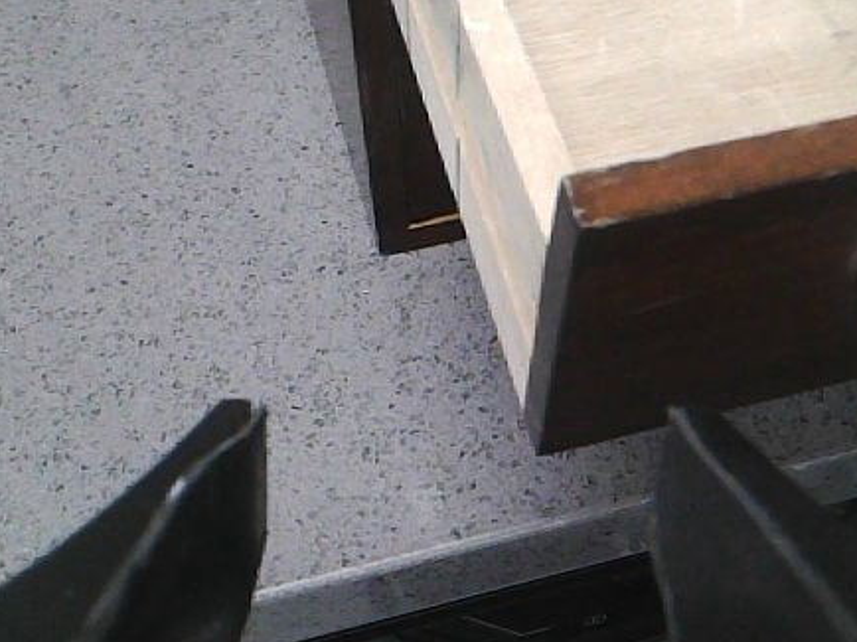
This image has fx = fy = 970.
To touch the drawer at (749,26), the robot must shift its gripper seventy-nine millimetres right, twenty-two millimetres up and one hundred sixty-five millimetres forward.
